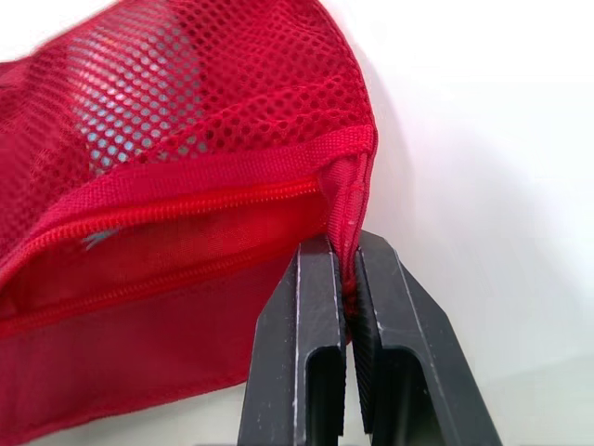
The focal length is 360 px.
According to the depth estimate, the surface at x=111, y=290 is 11.7 cm from the camera.
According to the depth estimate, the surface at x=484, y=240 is 11.0 cm from the camera.
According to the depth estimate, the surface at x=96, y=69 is 13.2 cm from the camera.
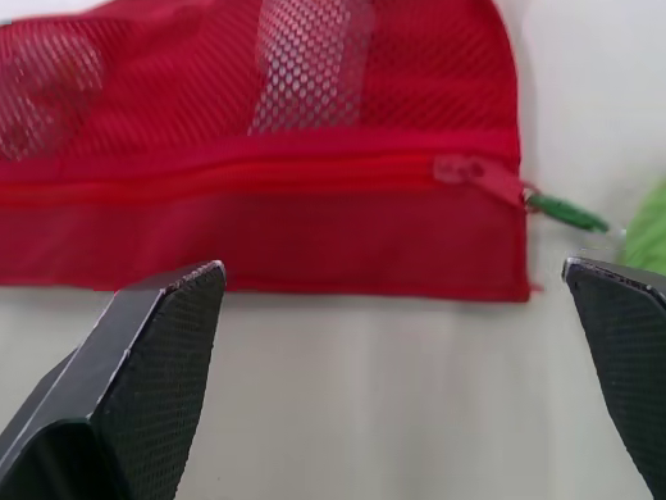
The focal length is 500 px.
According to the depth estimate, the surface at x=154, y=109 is 22.1 cm from the camera.
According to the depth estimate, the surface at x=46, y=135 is 22.4 cm from the camera.
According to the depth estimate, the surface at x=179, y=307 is 7.7 cm from the camera.
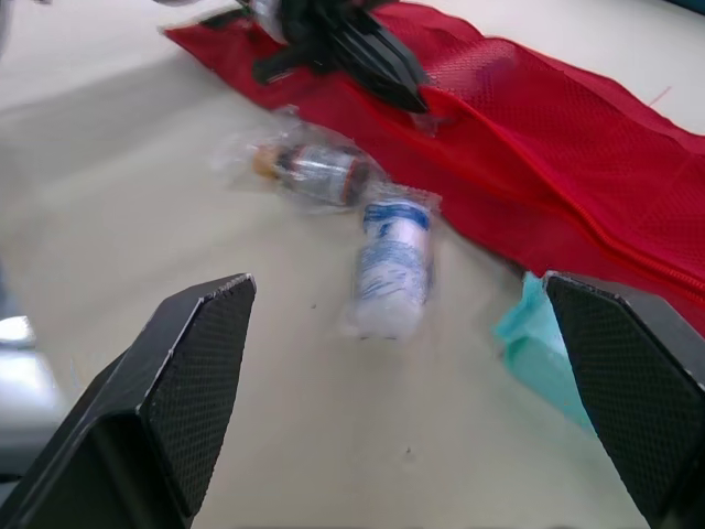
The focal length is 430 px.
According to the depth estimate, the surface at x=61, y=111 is 30.4 cm from the camera.
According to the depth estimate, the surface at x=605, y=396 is 7.7 cm from the camera.
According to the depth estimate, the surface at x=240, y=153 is 27.1 cm from the camera.
